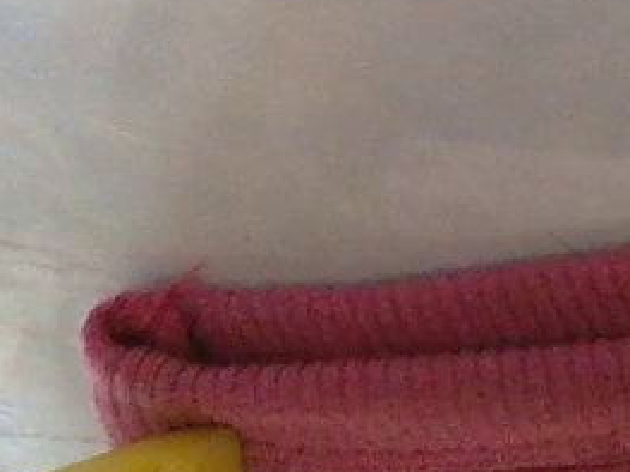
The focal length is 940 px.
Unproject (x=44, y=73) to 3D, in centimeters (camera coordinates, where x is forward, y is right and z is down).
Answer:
(7.8, -2.2, -1.3)

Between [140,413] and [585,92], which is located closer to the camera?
[585,92]

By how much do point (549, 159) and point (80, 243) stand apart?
0.143 ft

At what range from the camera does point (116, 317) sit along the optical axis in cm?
9.3

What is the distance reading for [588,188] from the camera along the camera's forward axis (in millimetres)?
75

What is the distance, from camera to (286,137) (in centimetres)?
7.8

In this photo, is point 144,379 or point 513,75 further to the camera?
point 144,379

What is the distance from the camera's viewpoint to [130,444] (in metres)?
0.10

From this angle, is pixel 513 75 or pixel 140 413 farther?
pixel 140 413

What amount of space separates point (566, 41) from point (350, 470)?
5.0 cm

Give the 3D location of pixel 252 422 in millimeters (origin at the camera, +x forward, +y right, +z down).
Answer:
(93, -6, 17)

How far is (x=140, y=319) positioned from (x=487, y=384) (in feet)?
0.11

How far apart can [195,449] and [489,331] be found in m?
0.03

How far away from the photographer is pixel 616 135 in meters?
0.07

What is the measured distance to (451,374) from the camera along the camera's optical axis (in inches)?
3.41

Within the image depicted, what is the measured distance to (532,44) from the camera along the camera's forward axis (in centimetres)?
6.8

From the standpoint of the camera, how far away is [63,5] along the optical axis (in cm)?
7.4

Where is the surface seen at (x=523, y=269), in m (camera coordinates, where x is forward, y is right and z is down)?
(0.081, 0.018, 0.003)

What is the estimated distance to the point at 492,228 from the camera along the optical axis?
80 mm
